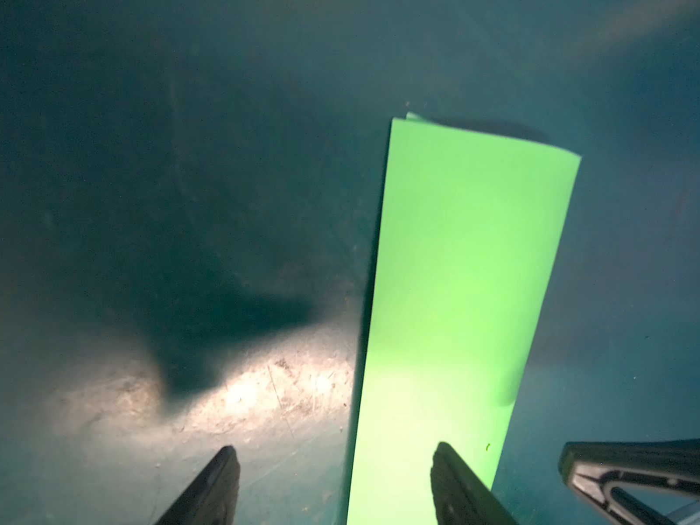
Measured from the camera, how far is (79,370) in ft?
0.314

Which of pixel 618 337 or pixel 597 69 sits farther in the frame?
pixel 618 337

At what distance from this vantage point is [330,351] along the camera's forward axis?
13.4 cm

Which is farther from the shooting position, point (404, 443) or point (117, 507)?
point (404, 443)

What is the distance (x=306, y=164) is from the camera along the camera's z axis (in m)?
0.115

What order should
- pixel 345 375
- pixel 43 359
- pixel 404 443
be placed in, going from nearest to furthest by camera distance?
pixel 43 359, pixel 345 375, pixel 404 443

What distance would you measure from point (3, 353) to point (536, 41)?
0.799 ft

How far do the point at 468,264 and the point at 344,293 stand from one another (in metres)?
0.071

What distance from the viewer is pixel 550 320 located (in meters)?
0.197

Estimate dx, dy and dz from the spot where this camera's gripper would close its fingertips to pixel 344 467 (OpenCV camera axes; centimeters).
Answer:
(0.2, 4.7, 5.9)

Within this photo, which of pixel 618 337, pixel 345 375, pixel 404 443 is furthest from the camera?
pixel 618 337

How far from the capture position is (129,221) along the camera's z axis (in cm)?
9.4

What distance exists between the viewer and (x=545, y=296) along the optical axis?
0.190 meters

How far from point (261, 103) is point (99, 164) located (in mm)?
55

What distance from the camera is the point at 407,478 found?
0.171 meters

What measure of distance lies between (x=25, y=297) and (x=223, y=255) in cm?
5.9

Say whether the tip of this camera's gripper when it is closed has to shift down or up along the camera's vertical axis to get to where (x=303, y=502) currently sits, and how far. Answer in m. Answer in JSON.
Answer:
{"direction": "down", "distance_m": 0.061}

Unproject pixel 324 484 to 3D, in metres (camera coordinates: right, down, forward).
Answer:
(-0.014, 0.107, 0.148)

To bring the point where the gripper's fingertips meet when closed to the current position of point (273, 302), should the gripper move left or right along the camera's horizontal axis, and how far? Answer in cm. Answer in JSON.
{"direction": "left", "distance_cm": 2.6}

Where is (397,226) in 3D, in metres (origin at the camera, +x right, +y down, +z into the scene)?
(0.021, -0.015, 0.136)

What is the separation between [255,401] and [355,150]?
0.108m

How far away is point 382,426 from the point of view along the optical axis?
0.155 m

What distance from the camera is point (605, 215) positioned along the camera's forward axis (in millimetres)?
199

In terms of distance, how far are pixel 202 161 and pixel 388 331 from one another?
10.5 centimetres

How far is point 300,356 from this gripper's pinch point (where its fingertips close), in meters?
0.043

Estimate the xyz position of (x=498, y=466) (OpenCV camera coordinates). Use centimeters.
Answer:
(10.4, 13.4, 20.7)

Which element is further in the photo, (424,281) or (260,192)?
(424,281)
